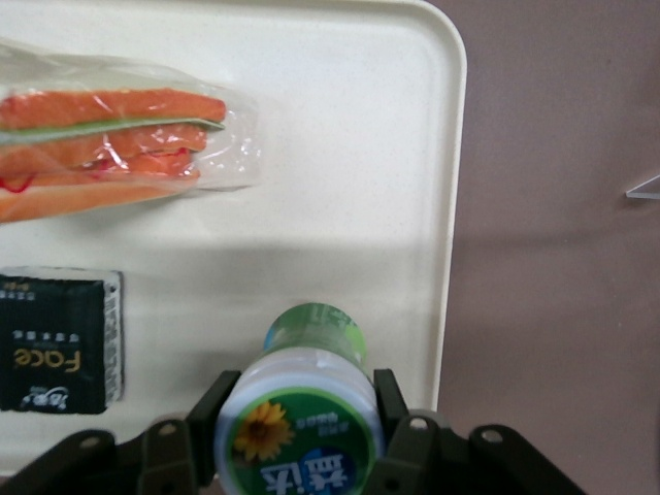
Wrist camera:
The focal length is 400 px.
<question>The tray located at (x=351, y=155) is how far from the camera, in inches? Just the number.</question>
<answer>8.6</answer>
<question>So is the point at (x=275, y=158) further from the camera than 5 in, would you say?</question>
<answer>yes</answer>
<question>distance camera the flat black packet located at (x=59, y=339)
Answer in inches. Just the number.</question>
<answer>7.8</answer>
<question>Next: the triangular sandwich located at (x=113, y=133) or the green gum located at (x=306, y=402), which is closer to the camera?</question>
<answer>green gum</answer>
